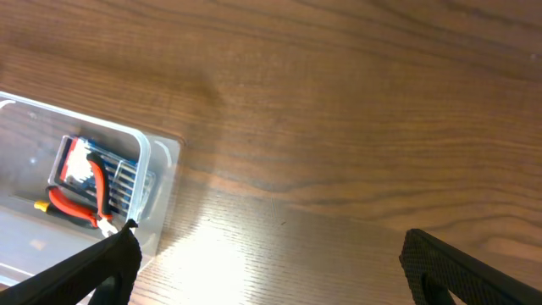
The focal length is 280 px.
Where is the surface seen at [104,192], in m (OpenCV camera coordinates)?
(-0.202, 0.051, 0.337)

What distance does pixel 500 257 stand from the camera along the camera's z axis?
301 millimetres

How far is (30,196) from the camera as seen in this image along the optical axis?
0.385m

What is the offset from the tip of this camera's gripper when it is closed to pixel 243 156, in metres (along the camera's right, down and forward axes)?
(-0.031, -0.029, 0.247)

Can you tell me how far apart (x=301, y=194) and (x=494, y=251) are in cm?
22.2

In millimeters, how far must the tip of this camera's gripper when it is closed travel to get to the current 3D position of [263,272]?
271

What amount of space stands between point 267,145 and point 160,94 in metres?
0.155

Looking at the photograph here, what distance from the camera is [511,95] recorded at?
0.297 m

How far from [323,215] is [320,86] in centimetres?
15.3

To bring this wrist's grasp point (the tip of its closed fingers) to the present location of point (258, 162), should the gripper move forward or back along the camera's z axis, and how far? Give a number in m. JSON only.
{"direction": "forward", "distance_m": 0.244}

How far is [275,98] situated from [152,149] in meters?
0.172

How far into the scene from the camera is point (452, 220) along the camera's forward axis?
308mm

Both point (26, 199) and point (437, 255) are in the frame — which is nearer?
point (437, 255)

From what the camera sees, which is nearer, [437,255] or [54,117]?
[437,255]

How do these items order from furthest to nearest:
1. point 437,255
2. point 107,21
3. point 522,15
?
point 107,21, point 522,15, point 437,255

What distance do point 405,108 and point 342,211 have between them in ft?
0.455

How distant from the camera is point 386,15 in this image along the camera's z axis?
314 mm

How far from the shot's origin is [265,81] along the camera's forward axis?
0.336m

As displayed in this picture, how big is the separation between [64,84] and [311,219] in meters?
0.378

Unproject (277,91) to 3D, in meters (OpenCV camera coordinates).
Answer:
(0.011, -0.073, 0.334)

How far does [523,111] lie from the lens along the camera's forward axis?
0.970 feet

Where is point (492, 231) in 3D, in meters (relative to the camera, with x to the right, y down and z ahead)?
(0.249, 0.089, 0.302)

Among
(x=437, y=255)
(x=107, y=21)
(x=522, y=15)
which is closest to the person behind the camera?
(x=437, y=255)

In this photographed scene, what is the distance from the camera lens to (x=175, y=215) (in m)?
0.355

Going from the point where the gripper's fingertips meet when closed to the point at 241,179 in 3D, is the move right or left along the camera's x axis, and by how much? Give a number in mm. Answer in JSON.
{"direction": "left", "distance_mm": 33}

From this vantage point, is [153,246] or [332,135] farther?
[153,246]

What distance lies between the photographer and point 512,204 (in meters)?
0.299
